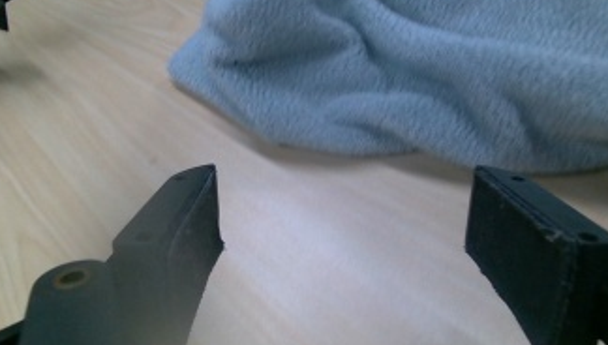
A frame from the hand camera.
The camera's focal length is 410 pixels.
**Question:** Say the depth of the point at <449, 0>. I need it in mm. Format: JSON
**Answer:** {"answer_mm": 197}

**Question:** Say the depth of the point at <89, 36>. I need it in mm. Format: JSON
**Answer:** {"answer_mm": 368}

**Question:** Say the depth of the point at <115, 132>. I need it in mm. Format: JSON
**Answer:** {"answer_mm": 268}

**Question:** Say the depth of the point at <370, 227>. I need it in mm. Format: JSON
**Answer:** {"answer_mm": 177}

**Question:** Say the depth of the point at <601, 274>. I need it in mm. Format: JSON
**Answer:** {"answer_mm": 66}

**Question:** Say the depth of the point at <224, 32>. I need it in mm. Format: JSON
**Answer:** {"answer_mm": 202}

